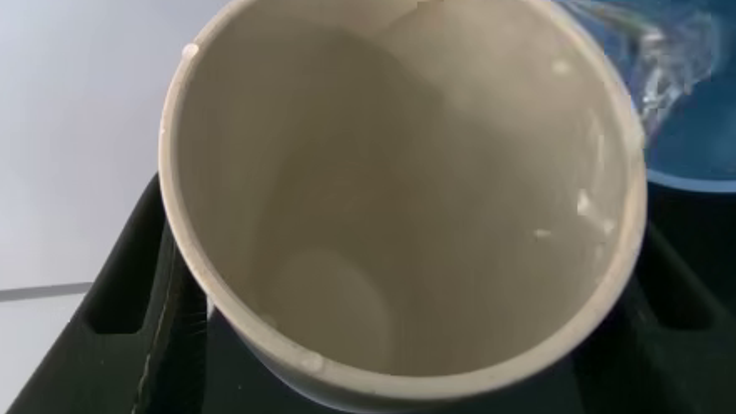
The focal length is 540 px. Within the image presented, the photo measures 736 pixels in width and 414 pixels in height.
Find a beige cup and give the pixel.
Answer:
(406, 181)

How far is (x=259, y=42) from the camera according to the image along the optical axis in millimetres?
96

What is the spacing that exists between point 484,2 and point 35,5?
197 mm

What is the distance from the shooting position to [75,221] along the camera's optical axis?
284 millimetres

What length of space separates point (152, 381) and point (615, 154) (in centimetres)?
7.5

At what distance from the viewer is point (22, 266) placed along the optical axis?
279 mm

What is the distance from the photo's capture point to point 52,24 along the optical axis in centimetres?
21.6

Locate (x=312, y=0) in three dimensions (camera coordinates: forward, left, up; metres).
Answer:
(0.097, 0.010, 0.038)

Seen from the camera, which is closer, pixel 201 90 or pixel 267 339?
pixel 267 339

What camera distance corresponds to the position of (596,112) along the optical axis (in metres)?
0.090

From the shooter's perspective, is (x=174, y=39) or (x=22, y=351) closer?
(x=174, y=39)

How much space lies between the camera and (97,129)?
0.259m

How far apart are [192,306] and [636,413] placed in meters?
0.069

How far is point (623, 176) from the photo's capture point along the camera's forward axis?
83 mm

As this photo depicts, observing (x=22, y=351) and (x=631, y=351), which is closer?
(x=631, y=351)

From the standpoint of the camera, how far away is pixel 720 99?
0.659ft

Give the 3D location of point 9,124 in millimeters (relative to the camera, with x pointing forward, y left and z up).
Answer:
(230, 162, 37)

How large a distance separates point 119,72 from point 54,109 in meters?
0.034
